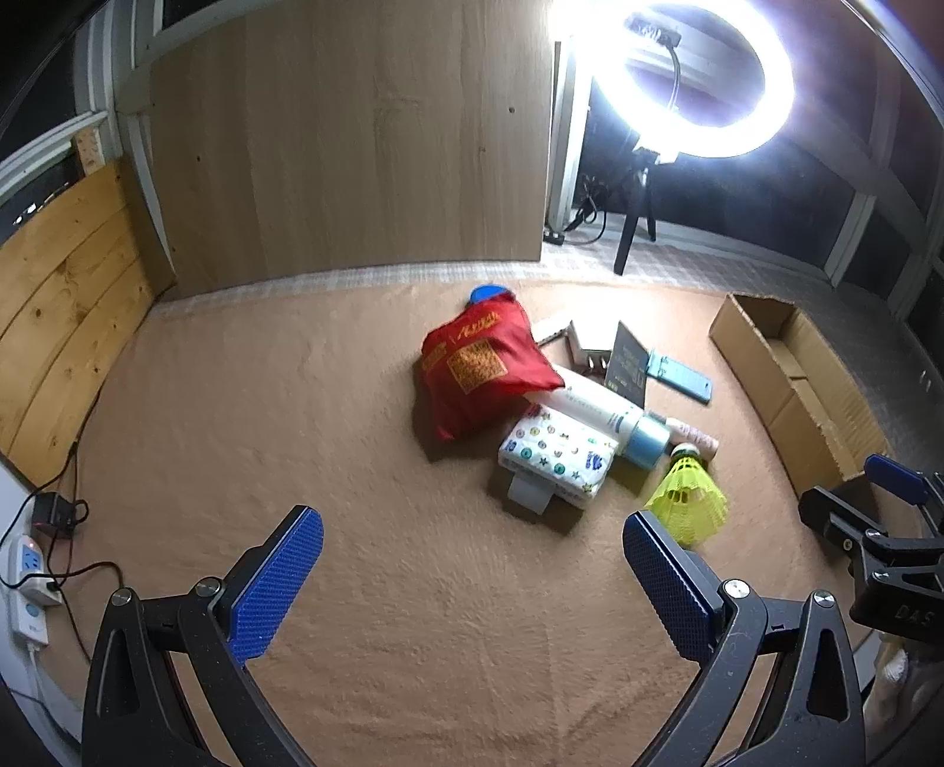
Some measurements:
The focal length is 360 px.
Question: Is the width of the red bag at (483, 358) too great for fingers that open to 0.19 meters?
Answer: No.

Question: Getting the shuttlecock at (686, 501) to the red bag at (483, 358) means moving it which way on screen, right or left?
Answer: Left.

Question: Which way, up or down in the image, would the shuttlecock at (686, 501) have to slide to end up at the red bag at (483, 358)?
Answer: Up.

